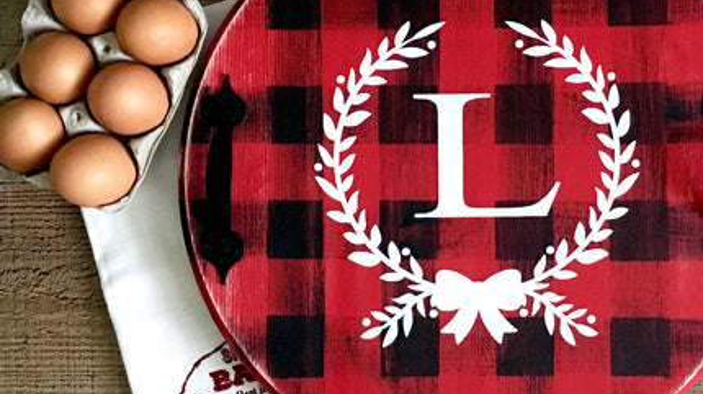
**What's the depth to the brown egg at pixel (92, 170)?
1. 86.8cm
2. 39.9cm
3. 188.5cm**
1

**I need to know if the white kitchen towel is closer than 190cm to the camera.
1. No
2. Yes**
2

**i need the depth for point (357, 375)
1. 153.3cm
2. 90.7cm**
2

**Estimate the distance that separates the red and black buffalo plaid tray at pixel (476, 179) and point (250, 306).
1. 2.4cm
2. 8.8cm
3. 4.6cm
4. 16.9cm**
4

**What distance is there between the white kitchen towel at pixel (205, 380) and the brown egg at pixel (92, 170)?
1. 26.9cm
2. 17.3cm
3. 11.2cm
4. 7.2cm**
2

